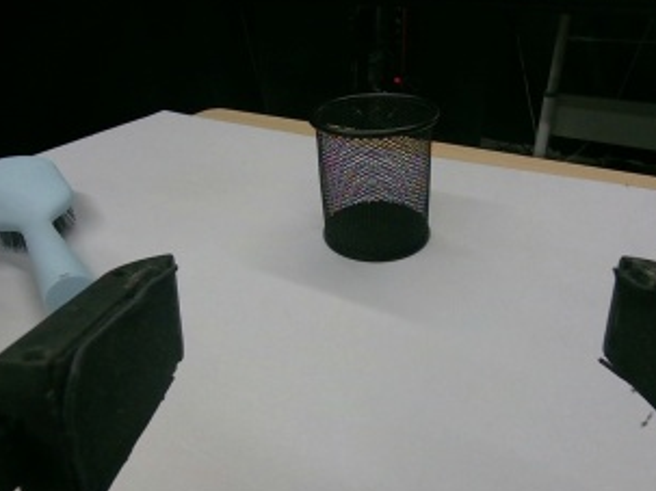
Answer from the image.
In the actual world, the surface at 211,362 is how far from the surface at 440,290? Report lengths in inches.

5.9 in

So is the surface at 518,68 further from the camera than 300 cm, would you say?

nope

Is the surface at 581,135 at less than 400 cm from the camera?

yep

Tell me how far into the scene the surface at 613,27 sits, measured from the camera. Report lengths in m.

1.544 m

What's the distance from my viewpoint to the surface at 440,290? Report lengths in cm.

30.8 cm

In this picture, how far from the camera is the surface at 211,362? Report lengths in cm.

26.8 cm

